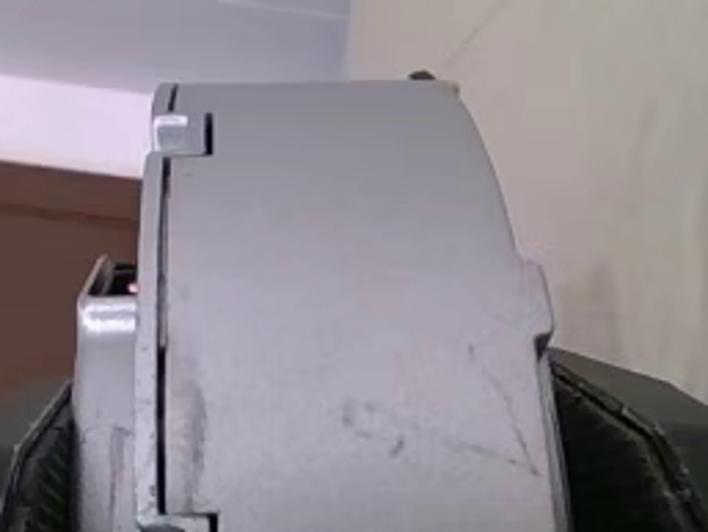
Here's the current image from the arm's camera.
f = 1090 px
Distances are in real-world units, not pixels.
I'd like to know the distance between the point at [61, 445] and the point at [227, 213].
Approximately 2.4 cm.
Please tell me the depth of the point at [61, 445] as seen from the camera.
Roughly 8.1 cm from the viewpoint.
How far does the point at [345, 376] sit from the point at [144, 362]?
My estimate is 1.5 cm.
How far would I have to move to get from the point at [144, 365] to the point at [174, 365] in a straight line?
It's about 0.2 cm.
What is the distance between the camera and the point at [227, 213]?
The camera is 9.1 cm from the point at [227, 213].
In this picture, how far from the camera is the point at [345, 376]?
Estimated at 8.1 cm.
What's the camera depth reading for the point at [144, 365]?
Close to 7.9 cm.
